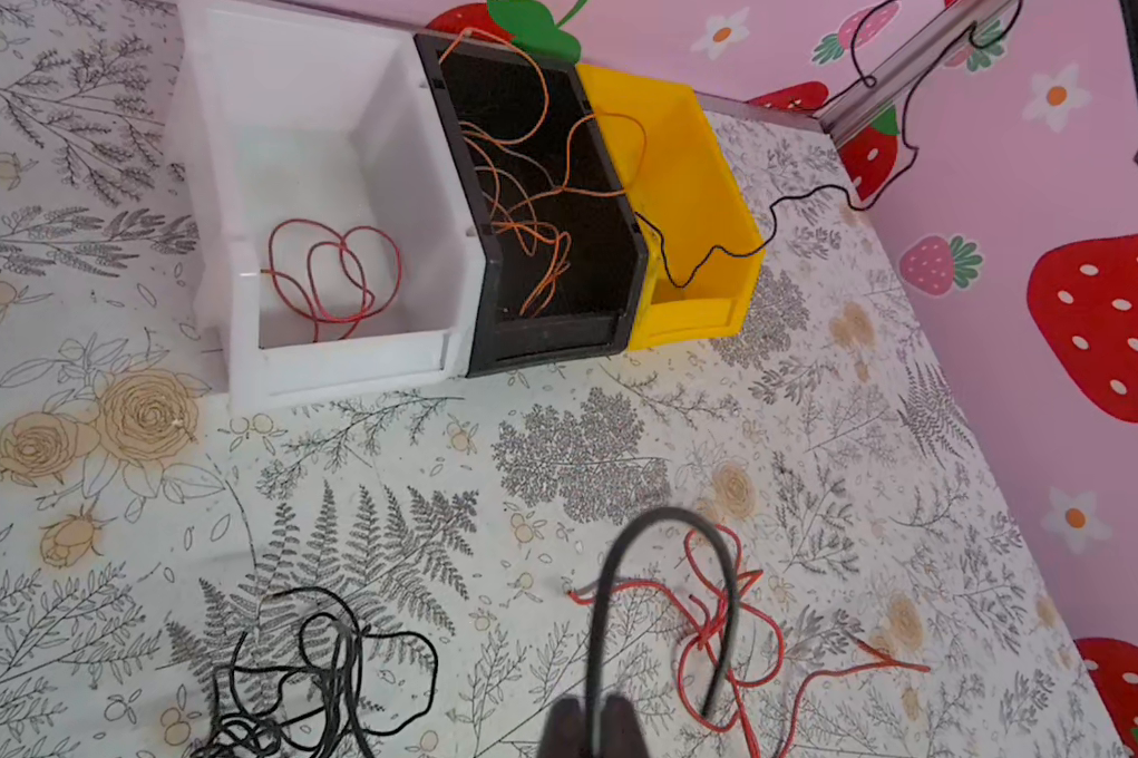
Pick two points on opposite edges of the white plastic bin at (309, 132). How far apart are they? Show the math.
Physical size ≈ 18.5 cm
Opposite edges: (296, 12), (357, 394)
Size in the image = sqrt((357 - 296)^2 + (394 - 12)^2) = 387 px
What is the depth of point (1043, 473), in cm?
78.4
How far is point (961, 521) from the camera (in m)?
0.69
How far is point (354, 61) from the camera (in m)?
0.42
